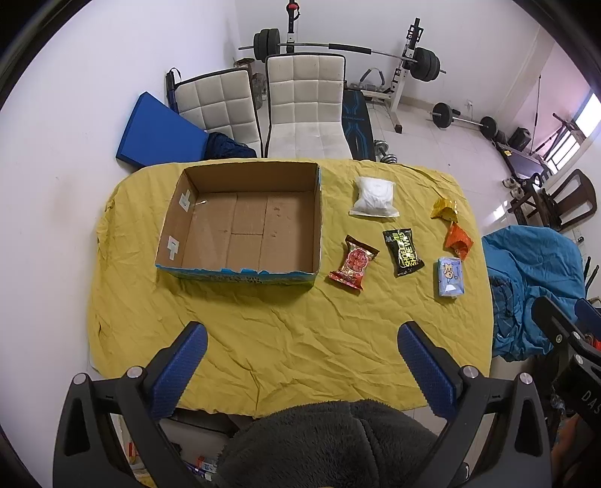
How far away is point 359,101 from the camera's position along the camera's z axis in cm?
140.5

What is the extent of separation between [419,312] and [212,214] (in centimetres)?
44.2

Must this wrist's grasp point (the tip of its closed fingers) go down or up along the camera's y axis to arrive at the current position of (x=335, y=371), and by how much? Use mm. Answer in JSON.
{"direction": "down", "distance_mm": 155}

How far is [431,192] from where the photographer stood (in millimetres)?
477

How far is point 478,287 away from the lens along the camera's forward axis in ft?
1.277

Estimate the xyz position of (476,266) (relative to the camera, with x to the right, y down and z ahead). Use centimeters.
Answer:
(39.5, 2.5, 40.7)

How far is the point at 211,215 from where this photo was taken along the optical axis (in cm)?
43.3

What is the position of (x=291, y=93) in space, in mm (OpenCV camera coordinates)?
(-40, -713, 841)

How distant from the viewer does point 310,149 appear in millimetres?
913

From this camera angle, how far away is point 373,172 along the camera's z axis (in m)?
0.490

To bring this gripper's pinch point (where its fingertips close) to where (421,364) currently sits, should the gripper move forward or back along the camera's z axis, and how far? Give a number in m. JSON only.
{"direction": "back", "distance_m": 0.047}

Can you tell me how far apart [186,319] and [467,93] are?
2782 millimetres

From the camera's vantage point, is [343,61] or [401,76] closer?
[343,61]

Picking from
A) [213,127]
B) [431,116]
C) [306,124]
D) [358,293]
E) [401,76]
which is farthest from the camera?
[431,116]

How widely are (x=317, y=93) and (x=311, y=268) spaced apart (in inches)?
34.28

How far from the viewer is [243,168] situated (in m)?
0.409

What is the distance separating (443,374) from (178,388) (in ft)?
0.349

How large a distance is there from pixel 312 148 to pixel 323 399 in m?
0.912

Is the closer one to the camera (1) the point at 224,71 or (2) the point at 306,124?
(1) the point at 224,71

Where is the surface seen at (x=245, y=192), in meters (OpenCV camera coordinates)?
(-0.113, -0.129, 0.455)

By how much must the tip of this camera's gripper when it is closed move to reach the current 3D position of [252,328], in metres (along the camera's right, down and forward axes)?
(-0.079, 0.086, 0.234)

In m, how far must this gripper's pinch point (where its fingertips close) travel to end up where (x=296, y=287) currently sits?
0.264

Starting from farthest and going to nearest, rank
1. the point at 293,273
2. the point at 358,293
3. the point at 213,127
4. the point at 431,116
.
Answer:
the point at 431,116, the point at 213,127, the point at 358,293, the point at 293,273

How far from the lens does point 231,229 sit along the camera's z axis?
1.391ft

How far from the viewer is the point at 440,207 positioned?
452 mm

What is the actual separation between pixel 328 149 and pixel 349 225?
0.617m

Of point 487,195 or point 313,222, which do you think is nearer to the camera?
point 313,222
